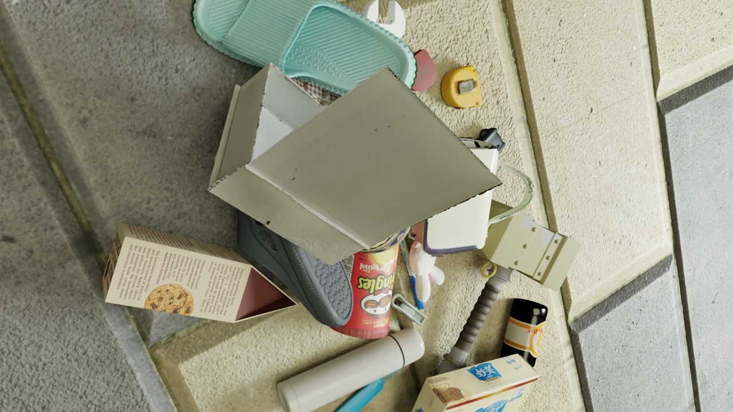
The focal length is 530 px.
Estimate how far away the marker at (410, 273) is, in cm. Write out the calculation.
Edges: (401, 241), (421, 309)
Physical size across the view ≈ 11.1 cm
Size in pixels = √((421 - 401)² + (309 - 241)²) = 71 px
Depth = focal length · physical size / size in pixels = 530 · 11.1 / 71 = 82.9 cm
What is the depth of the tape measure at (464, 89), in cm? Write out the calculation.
Edges: (463, 66), (463, 108)
Physical size across the view ≈ 6.4 cm
Size in pixels = 108 - 66 = 42 px
Depth = focal length · physical size / size in pixels = 530 · 6.4 / 42 = 80.8 cm
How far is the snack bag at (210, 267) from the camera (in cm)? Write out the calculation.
Edges: (106, 264), (295, 302)
Physical size across the view ≈ 22.9 cm
Size in pixels = √((295 - 106)² + (302 - 264)²) = 193 px
Depth = focal length · physical size / size in pixels = 530 · 22.9 / 193 = 62.9 cm
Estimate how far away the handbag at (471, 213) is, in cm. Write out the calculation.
Edges: (425, 252), (516, 168)
Physical size across the view ≈ 17.0 cm
Size in pixels = √((516 - 425)² + (252 - 168)²) = 124 px
Depth = focal length · physical size / size in pixels = 530 · 17.0 / 124 = 72.7 cm
